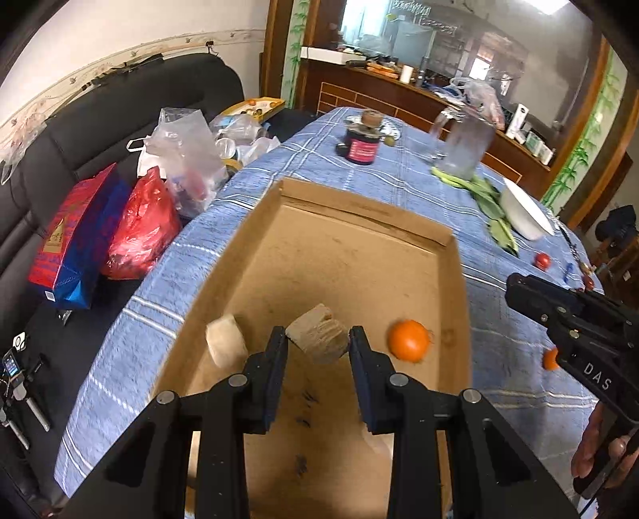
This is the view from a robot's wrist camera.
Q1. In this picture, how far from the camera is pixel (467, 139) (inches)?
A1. 13.2

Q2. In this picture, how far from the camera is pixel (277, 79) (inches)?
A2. 42.6

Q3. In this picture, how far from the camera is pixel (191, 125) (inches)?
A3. 20.4

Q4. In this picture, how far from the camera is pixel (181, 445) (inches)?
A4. 2.0

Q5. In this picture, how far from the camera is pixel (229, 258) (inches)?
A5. 7.5

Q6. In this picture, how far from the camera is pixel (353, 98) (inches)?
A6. 34.4

